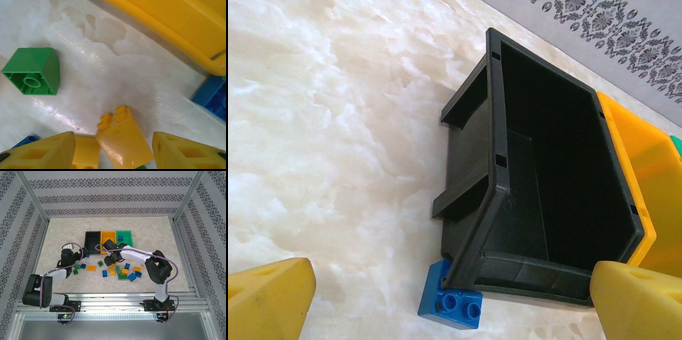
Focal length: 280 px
Ignoring sideways offset, the small blue brick seen at 451,305 is ahead of the fingertips along the tool axis by 1.6 inches.
To point right at the small blue brick seen at 451,305, the image-frame shift for the gripper is down.
